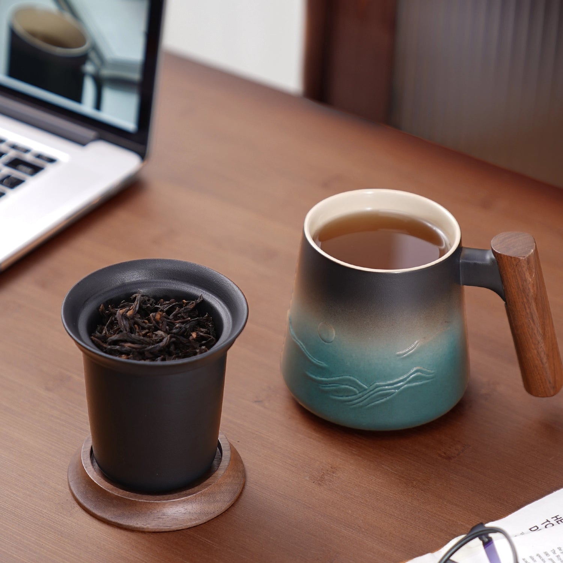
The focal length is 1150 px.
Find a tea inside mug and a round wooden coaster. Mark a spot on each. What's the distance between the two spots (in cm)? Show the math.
Tea inside mug: pixel (381, 240), depth ≈ 64.1 cm
Round wooden coaster: pixel (157, 504), depth ≈ 60.0 cm
Difference across the image ≈ 18.4 cm
Depth difference = 64.1 - 60.0 = 4.1 cm
Total distance = sqrt(difference across the image^2 + depth difference^2) = sqrt(18.4^2 + 4.1^2) = 18.9 cm
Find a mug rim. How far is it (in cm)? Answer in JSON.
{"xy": [383, 192], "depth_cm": 65.9}
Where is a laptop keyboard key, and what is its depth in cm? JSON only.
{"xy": [23, 166], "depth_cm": 83.0}
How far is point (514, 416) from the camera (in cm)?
67.5
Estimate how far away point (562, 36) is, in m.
1.08
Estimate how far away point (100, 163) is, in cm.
84.3
